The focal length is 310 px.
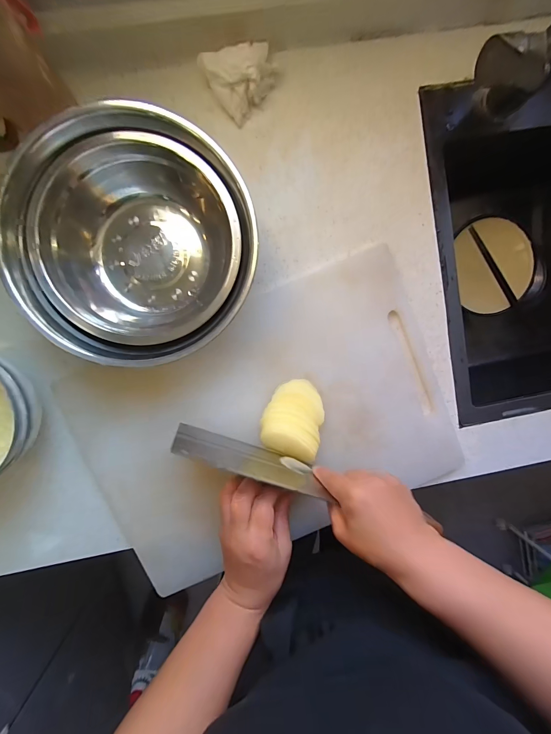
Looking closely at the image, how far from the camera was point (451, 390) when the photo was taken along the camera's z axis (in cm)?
44.0

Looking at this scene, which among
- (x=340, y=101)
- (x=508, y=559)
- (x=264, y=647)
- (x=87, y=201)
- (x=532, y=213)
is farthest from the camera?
(x=508, y=559)

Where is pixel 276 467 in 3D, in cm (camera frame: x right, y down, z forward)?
(0.1, 11.3, 35.3)

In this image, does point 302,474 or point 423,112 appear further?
point 423,112

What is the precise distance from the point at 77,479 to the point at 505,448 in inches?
23.25

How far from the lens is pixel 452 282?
0.426 metres

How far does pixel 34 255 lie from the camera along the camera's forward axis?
317 millimetres

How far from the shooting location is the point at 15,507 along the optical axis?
40.7 centimetres

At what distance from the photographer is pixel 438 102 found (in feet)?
1.335

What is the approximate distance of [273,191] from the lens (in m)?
0.392

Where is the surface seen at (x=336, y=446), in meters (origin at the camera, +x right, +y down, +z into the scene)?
(0.081, 0.105, 0.414)

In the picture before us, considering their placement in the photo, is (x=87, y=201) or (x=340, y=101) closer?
(x=87, y=201)

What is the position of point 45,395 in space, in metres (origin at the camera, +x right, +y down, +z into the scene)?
(-0.273, 0.033, 0.374)

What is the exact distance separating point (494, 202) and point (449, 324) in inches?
19.66

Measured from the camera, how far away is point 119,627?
1.093m

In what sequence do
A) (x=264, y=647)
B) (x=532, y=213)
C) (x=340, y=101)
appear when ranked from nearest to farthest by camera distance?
(x=264, y=647) → (x=340, y=101) → (x=532, y=213)

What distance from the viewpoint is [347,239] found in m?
0.405

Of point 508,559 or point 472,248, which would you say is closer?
point 472,248

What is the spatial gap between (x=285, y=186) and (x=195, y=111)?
0.460 ft

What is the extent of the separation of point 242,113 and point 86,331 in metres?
0.315

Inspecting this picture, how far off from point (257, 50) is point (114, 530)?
60.8 centimetres

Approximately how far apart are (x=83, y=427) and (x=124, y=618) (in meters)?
1.124

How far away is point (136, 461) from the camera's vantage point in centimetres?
40.8
